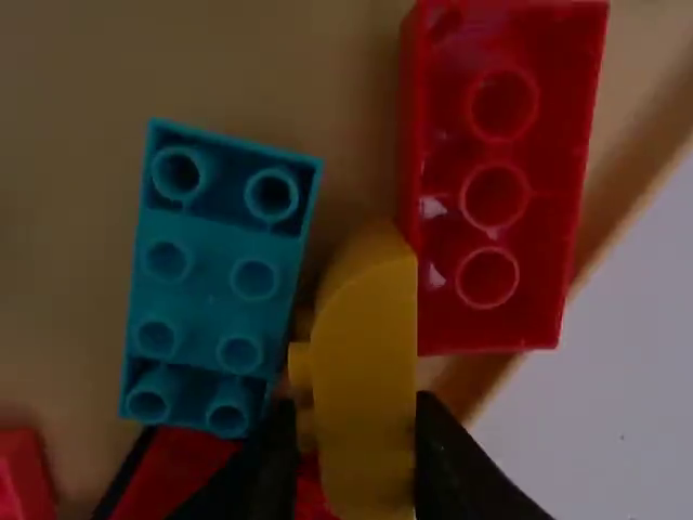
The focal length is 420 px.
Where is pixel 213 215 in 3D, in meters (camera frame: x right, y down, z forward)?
(-0.027, -0.009, 0.081)

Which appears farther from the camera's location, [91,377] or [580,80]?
[91,377]

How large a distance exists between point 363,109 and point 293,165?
0.079 feet

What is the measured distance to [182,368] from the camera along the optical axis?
0.09 m

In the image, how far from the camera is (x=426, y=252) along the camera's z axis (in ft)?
0.28

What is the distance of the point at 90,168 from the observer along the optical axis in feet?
0.30

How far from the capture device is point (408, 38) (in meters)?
0.08

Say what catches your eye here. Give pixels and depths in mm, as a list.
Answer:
- studded teal block [217,271]: 81 mm
- yellow block [368,367]: 78 mm
- red block [498,184]: 80 mm

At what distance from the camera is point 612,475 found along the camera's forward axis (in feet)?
0.44

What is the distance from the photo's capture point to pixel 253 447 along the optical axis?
0.227 feet

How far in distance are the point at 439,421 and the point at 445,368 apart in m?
0.04

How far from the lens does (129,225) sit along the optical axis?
0.10 m

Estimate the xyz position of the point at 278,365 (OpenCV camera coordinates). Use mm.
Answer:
(-16, 22, 90)

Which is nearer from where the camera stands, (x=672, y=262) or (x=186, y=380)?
(x=186, y=380)

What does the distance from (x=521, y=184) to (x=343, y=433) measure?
58 millimetres

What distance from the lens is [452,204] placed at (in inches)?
3.13

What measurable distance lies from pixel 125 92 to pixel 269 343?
0.200ft
